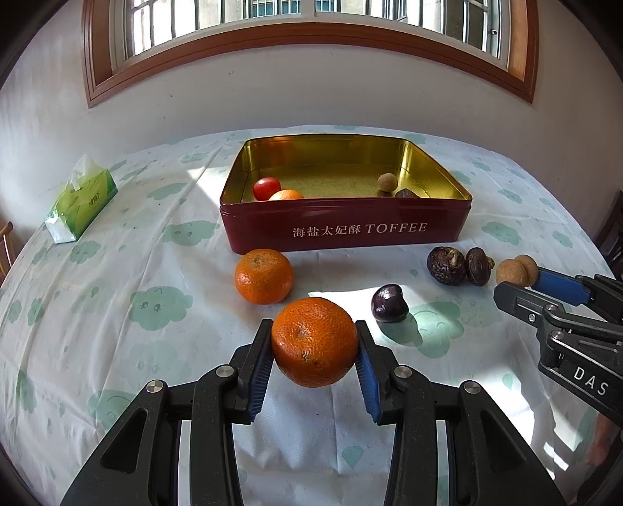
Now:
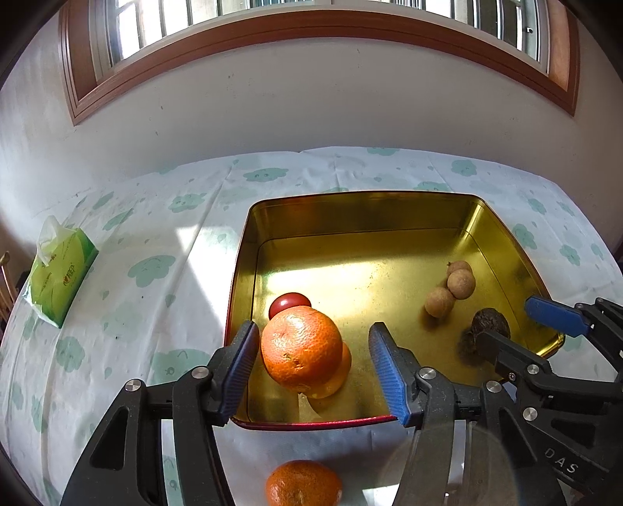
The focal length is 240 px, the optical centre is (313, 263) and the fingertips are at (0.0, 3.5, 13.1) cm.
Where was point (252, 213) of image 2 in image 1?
[244, 148]
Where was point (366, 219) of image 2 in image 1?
[328, 155]
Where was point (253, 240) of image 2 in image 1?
[245, 169]
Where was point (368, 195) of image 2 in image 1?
[329, 137]
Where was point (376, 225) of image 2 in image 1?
[335, 160]
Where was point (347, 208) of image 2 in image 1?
[315, 146]
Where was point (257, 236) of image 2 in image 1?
[248, 166]
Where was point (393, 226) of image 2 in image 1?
[346, 160]
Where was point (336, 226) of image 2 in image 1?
[307, 159]
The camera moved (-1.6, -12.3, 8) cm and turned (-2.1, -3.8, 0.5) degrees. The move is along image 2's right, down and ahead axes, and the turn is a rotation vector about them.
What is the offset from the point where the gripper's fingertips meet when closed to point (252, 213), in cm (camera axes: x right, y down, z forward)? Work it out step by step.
Same point in image 1: (244, 148)
Lens distortion: too large to triangulate
Depth ~ 19.7 cm
Right of the camera ~ -5.2 cm
Down from the camera ~ -4.2 cm
Offset = (right, down, depth) - fingertips = (-5.2, -4.2, 19.7) - (0.0, 3.5, 13.1) = (-5.2, -7.7, 6.6) cm
Would closing now pinch that exact spot? no
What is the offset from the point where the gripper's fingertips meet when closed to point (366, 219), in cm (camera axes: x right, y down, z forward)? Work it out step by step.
Same point in image 1: (328, 155)
Lens distortion: too large to triangulate
Depth ~ 22.8 cm
Right of the camera ~ 5.2 cm
Down from the camera ~ -4.3 cm
Offset = (right, down, depth) - fingertips = (5.2, -4.3, 22.8) - (0.0, 3.5, 13.1) = (5.2, -7.8, 9.7) cm
Would closing now pinch that exact spot? no
